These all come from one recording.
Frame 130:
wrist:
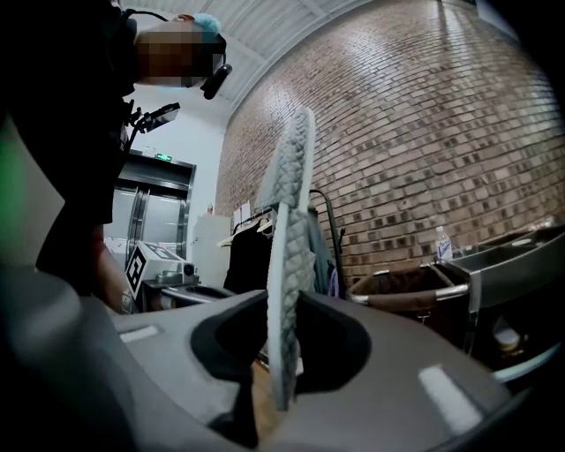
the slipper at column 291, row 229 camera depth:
92 millimeters.
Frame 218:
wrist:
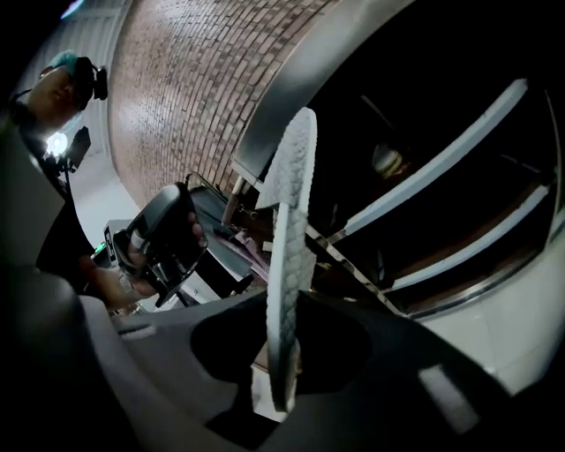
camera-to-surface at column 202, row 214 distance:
655 millimeters.
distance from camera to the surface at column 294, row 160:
105 millimeters.
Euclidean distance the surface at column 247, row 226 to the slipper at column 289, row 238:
382 millimeters.
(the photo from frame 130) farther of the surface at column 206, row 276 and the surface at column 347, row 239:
The surface at column 206, row 276.
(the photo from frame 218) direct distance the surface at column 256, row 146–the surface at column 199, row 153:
940 millimeters.
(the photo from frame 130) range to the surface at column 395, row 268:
533 millimeters.
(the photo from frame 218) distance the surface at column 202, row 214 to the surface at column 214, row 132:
568 millimeters.
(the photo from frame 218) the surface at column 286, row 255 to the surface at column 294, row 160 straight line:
77 millimeters.
